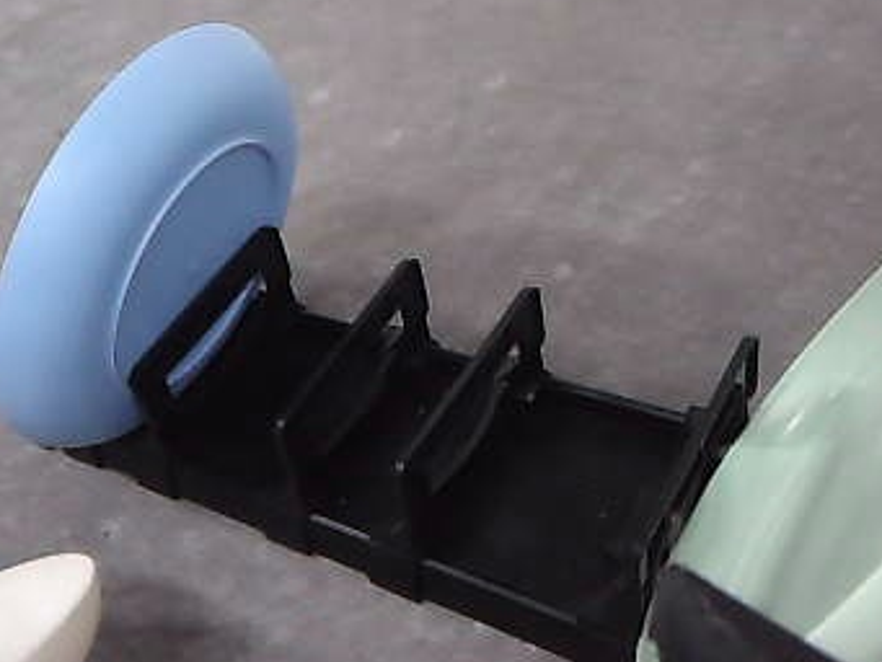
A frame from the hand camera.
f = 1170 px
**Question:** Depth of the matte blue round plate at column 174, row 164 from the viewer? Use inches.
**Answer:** Around 17.5 in.

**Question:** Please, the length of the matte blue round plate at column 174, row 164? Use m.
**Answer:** 0.182 m or so.

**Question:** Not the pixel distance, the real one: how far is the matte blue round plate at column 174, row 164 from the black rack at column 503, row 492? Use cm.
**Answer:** 18.8 cm or so.

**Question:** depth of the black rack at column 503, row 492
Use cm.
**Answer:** Close to 48.0 cm.

